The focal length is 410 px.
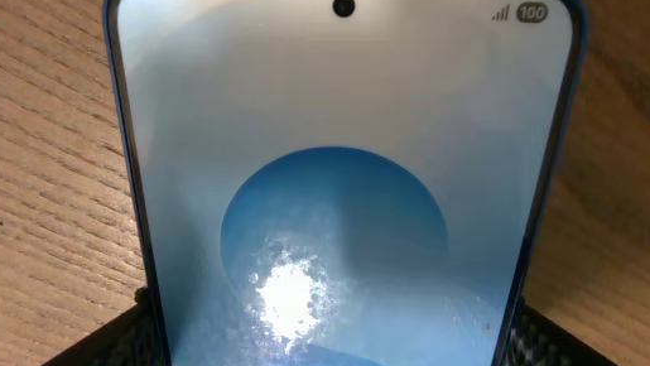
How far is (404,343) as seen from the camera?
0.085 m

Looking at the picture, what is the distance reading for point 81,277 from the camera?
9.5cm

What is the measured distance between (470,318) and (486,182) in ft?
0.098

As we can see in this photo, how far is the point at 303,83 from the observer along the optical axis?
6.4 centimetres

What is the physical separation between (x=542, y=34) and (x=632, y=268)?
0.209 ft

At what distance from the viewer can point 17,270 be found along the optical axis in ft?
0.311

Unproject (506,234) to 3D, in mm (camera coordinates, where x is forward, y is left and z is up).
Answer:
(75, -33, -9)

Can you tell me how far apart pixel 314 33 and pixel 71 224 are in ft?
0.224

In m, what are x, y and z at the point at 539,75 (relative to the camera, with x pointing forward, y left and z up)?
(0.063, -0.034, 0.017)

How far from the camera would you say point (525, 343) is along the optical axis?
8.5 cm

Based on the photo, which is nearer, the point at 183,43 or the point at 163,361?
the point at 183,43

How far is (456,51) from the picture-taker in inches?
2.44

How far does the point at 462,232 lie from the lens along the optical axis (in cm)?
7.4

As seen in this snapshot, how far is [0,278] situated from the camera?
0.314 ft

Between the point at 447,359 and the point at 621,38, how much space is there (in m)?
0.071

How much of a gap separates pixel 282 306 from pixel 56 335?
63 millimetres

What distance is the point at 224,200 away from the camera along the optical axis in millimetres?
73

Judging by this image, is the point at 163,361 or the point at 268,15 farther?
the point at 163,361

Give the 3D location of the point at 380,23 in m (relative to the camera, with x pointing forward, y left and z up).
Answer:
(0.060, -0.008, 0.024)

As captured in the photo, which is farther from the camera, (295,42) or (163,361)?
(163,361)

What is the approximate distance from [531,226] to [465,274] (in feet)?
0.050
